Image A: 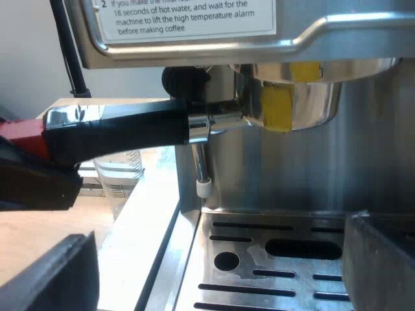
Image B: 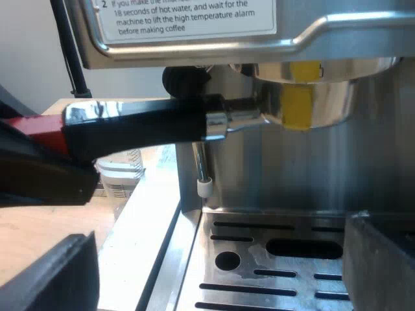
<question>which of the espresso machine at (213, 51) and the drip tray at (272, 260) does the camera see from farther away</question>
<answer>drip tray</answer>
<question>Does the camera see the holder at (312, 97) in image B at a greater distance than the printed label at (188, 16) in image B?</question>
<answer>yes</answer>
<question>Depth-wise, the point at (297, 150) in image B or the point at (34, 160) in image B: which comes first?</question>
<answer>point at (34, 160) in image B</answer>
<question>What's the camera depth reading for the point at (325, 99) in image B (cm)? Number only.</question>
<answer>20.2</answer>
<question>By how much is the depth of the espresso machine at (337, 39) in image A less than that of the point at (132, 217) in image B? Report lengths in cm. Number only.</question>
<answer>21.0</answer>
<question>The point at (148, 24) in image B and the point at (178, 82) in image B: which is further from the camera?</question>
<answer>point at (178, 82) in image B</answer>
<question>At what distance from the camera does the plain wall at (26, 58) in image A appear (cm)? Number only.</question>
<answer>112.9</answer>
